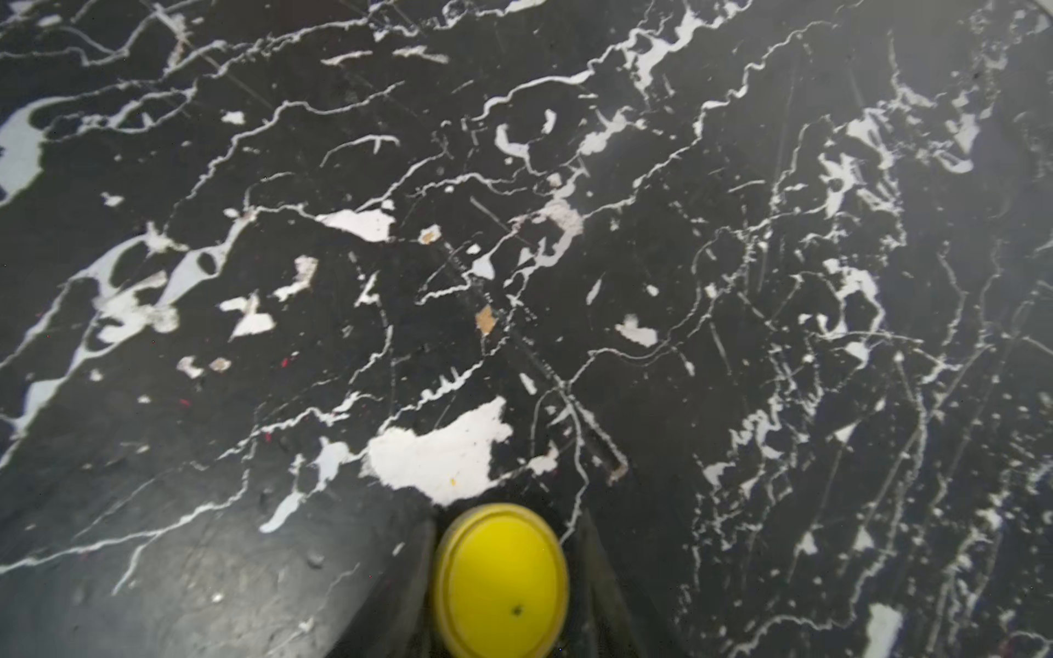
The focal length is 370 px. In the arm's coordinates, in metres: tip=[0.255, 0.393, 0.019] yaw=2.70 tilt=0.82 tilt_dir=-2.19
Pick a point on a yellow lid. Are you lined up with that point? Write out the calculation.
Yellow lid: pixel (501, 582)
Going straight down, the gripper lands at: (513, 543)
Error right in the image: about -0.005 m
Error up in the image: about -0.006 m
Image right, in the arm's axes = (cos(yaw), sin(yaw)) = (cos(2.70), sin(2.70)) = (-0.904, 0.427)
Image up, in the arm's axes = (-sin(yaw), cos(yaw)) = (-0.427, -0.904)
Move = error right * image right + error up * image up = -0.005 * (-0.904, 0.427) + (-0.006) * (-0.427, -0.904) = (0.007, 0.003) m
New position = tip + move = (0.255, 0.393) + (0.007, 0.003) = (0.262, 0.396) m
Length of the move = sqrt(0.007^2 + 0.003^2) = 0.008 m
Lined up (within 0.02 m)? 0.008 < 0.02, so yes
